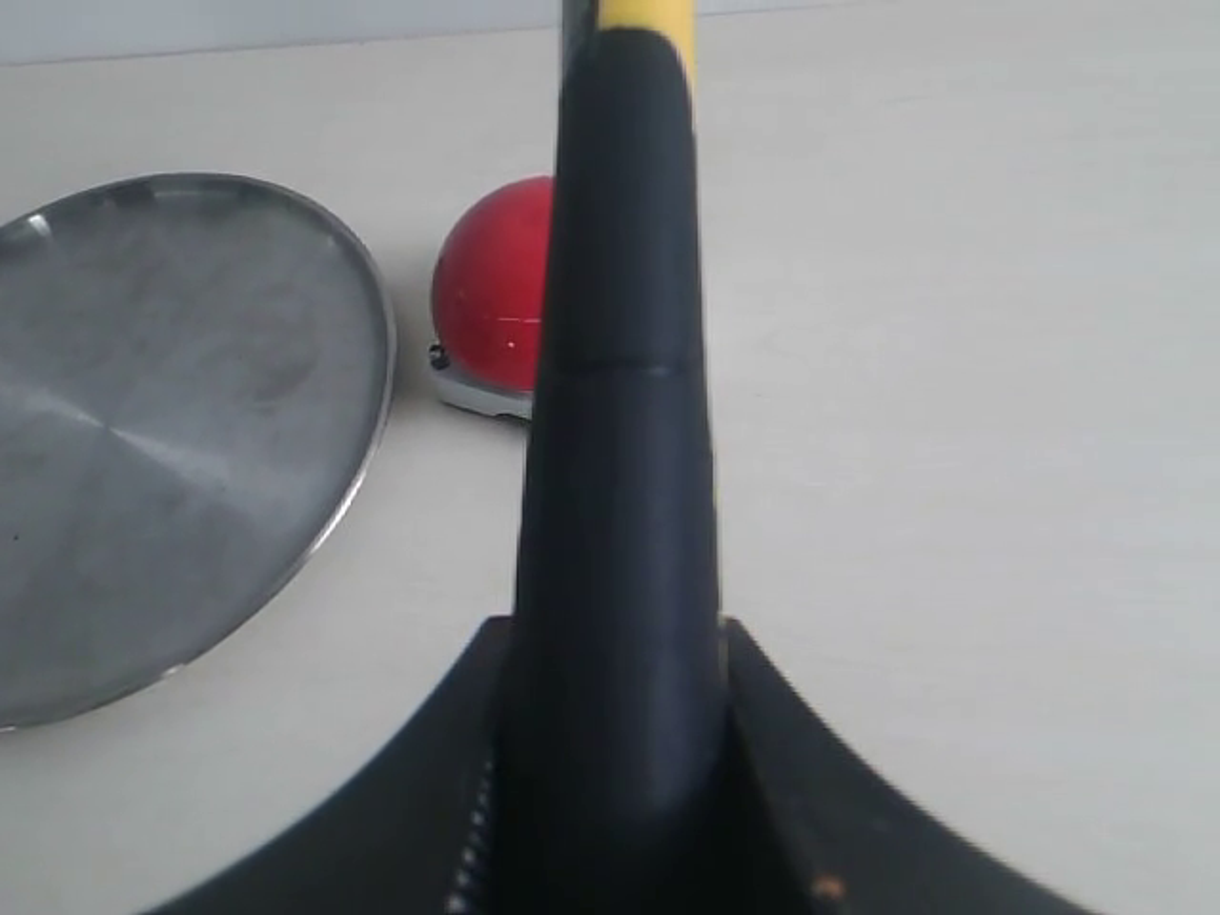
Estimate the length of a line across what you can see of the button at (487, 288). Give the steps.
Physical size ≈ 8.6 cm
Edges: (477, 413), (496, 191)
Size in pixels = √((496 − 477)² + (413 − 191)²) = 223 px
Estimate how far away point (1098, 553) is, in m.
0.309
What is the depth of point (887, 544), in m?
0.322
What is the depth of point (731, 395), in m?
0.363
